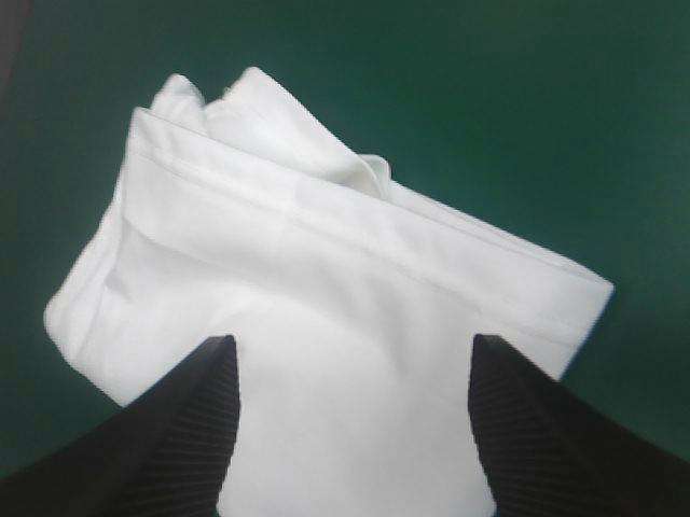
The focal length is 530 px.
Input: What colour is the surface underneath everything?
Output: Dark green
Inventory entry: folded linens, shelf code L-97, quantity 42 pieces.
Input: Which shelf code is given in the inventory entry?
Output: The shelf code is L-97.
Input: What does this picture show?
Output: A loosely folded piece of white cloth lies on a dark green surface, with two dark gripper fingers reaching in from the bottom edge.
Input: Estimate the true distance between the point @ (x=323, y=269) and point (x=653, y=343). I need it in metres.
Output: 0.137 m
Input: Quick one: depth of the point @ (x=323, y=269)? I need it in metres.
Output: 0.254 m
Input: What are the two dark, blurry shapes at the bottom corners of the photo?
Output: The gripper's fingers
